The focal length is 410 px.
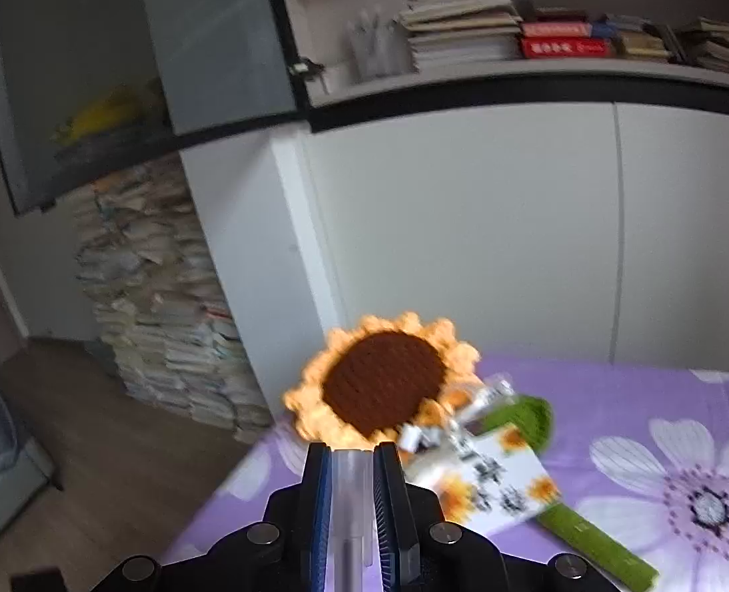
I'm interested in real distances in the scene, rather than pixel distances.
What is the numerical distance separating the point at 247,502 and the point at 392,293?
48.7 centimetres

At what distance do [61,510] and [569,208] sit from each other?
163.3cm

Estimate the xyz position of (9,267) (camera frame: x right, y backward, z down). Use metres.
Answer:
(-2.876, -2.431, -0.353)

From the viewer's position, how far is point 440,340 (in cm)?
45.3

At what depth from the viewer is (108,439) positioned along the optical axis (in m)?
1.32

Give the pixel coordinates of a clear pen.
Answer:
(348, 559)

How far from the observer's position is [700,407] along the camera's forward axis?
1.075ft

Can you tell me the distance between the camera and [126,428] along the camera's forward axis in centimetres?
136.2

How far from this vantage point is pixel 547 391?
0.42 meters

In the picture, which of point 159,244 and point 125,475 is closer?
point 159,244

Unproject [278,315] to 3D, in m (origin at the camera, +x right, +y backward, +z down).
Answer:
(-0.174, -0.821, 0.038)

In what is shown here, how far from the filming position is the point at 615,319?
601mm

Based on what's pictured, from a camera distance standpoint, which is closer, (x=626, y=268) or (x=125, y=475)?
(x=626, y=268)

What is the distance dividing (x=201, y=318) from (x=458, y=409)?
35.84 inches

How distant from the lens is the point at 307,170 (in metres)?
0.71

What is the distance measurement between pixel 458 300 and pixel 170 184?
704mm

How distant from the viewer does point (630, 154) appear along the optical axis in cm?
48.4

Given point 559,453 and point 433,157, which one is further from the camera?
point 433,157
